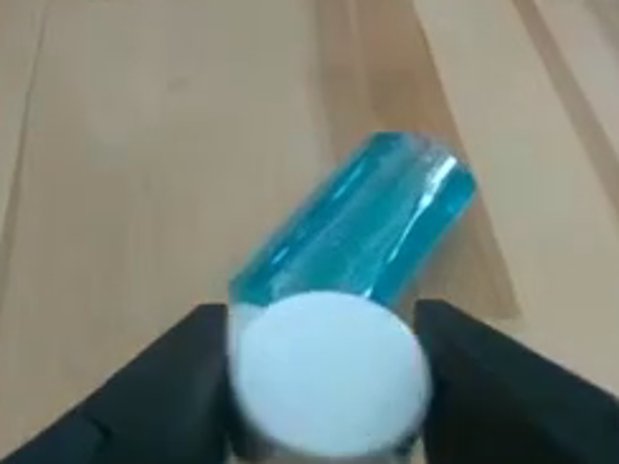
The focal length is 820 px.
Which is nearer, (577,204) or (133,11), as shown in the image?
(577,204)

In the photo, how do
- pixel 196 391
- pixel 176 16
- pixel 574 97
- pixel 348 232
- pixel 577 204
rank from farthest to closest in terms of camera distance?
pixel 176 16 → pixel 574 97 → pixel 577 204 → pixel 348 232 → pixel 196 391

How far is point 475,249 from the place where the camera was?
22.1 centimetres

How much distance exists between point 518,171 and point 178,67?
11.4 cm

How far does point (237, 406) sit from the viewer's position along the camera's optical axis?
0.293 ft

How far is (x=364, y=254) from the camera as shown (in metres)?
0.199

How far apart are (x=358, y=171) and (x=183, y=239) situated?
0.165 ft

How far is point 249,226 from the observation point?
0.737 ft

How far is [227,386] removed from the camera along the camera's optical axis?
9.0 cm

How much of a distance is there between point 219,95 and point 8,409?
120 millimetres

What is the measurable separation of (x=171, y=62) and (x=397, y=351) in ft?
0.651

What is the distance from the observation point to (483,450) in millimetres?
84

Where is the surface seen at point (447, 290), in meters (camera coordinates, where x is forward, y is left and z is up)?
(0.213, -0.035, -0.015)

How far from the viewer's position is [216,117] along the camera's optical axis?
0.254 m

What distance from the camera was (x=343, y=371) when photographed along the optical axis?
0.092 metres

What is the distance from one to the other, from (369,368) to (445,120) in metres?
0.173

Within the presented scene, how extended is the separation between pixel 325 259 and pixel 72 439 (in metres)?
0.133

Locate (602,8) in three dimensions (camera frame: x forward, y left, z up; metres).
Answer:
(0.295, -0.104, 0.080)

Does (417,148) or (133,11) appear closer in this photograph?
(417,148)

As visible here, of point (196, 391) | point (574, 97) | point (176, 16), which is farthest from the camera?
point (176, 16)

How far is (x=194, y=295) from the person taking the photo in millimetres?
209

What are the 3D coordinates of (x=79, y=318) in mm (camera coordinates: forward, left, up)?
(203, 58, -21)

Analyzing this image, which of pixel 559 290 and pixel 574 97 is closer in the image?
pixel 559 290
